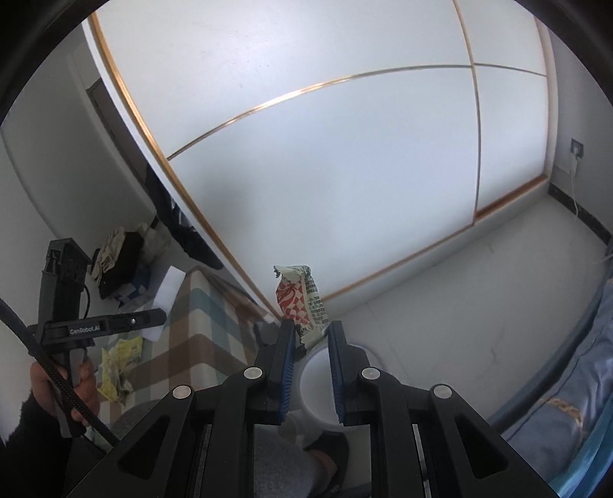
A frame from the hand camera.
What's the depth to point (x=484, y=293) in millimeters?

Depth: 664 mm.

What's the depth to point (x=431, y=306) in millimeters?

Depth: 718 mm.

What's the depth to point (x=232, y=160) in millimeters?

Depth: 397 mm.

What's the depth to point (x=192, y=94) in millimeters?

Depth: 290 mm.

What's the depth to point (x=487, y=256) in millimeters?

Depth: 744 mm.

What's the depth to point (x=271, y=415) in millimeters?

Depth: 67 mm.

